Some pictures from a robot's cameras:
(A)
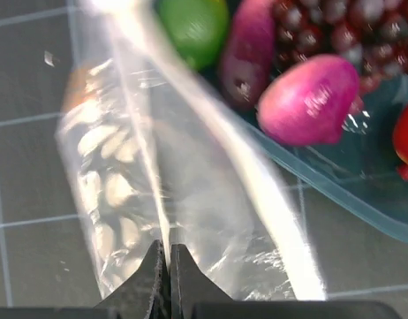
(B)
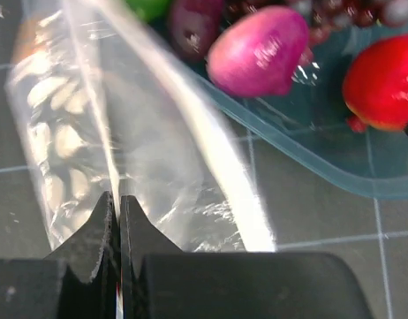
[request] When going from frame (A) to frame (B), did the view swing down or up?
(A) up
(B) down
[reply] B
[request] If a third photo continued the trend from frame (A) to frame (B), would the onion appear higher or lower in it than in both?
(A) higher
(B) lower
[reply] A
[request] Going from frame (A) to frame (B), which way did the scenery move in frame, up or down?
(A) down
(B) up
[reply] B
